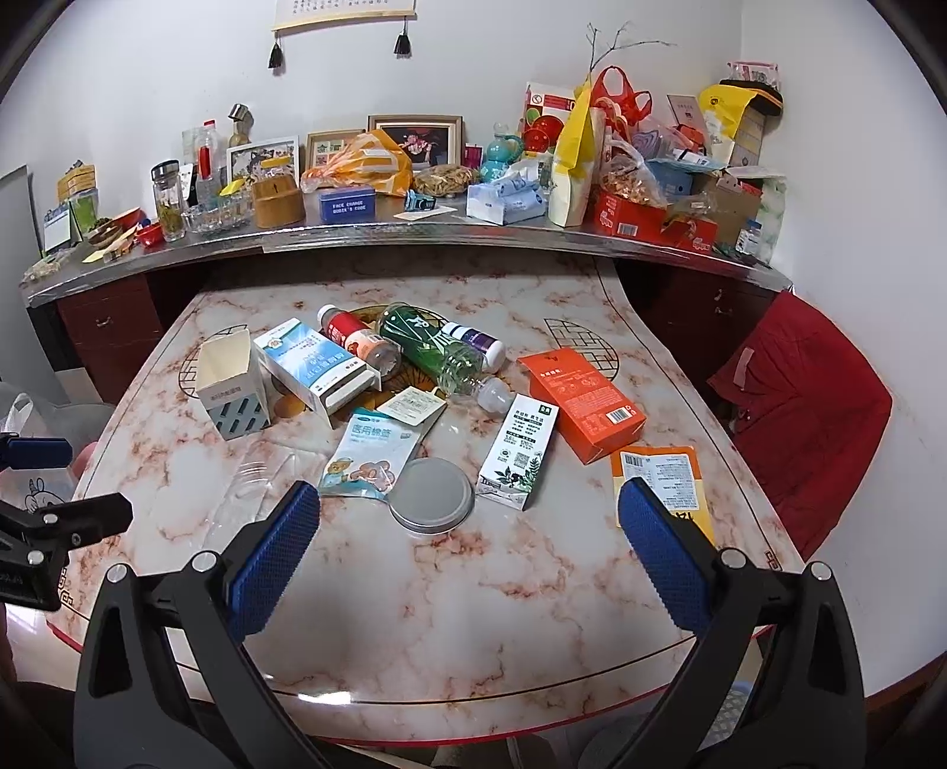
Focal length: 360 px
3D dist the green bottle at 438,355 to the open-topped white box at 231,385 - 252 mm
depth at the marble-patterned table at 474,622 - 263 mm
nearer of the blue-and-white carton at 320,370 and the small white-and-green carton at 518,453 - the small white-and-green carton
